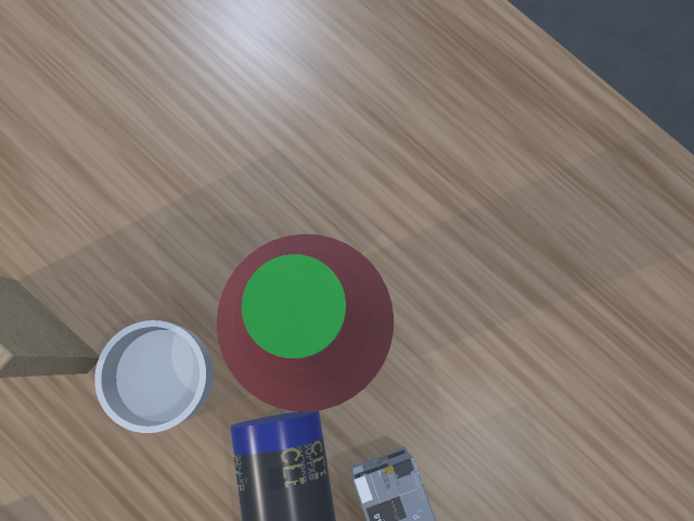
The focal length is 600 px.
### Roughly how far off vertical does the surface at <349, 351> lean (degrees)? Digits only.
27

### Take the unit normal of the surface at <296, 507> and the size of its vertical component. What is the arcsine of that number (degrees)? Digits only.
73

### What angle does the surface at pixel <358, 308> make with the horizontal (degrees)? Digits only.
63

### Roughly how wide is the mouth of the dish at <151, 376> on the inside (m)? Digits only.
0.057

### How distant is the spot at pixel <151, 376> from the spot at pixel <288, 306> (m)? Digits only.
0.235

